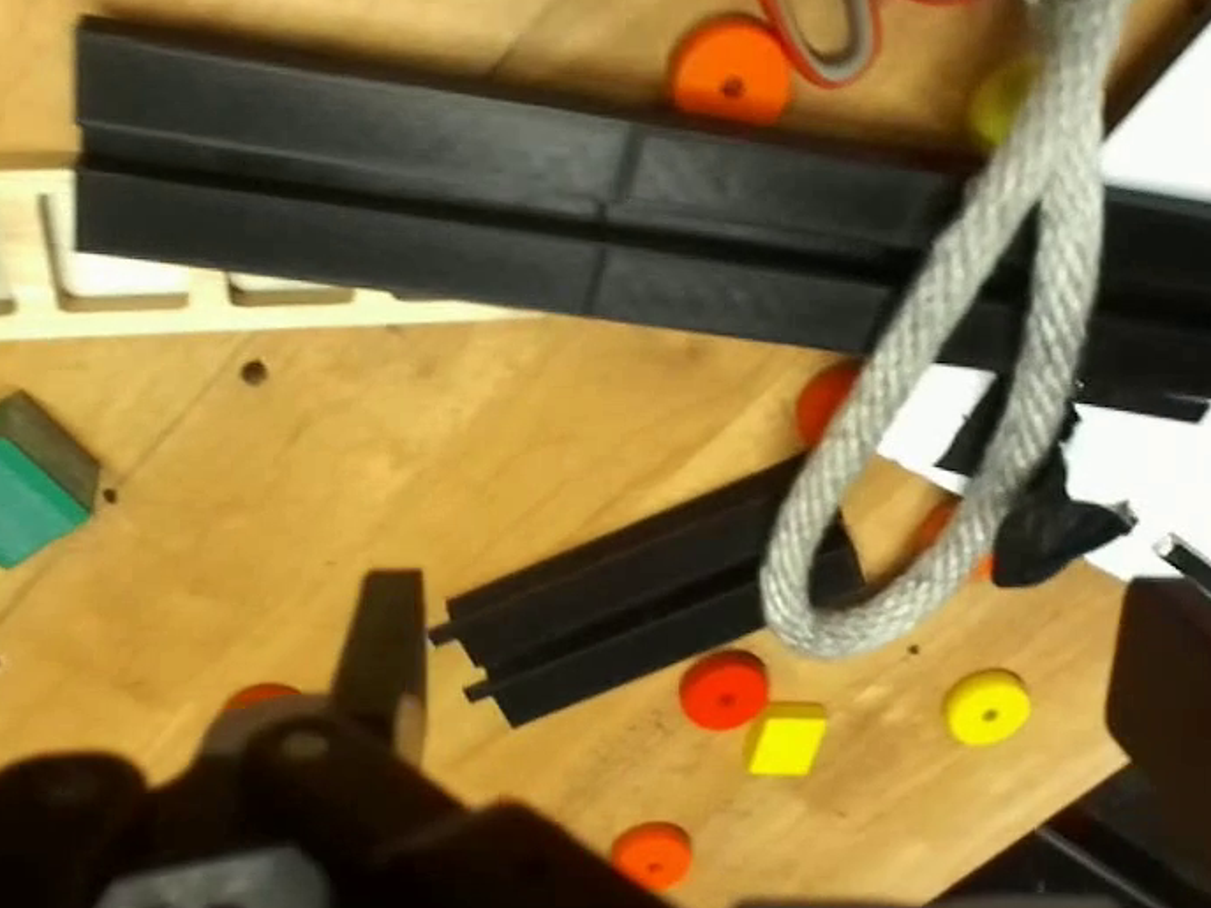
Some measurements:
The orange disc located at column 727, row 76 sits 39 cm from the camera.
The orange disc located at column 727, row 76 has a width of 4 cm.
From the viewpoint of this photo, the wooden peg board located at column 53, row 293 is 39 cm away.
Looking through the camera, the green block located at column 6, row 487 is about 41 cm away.
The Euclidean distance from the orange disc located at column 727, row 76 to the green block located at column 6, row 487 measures 26 cm.
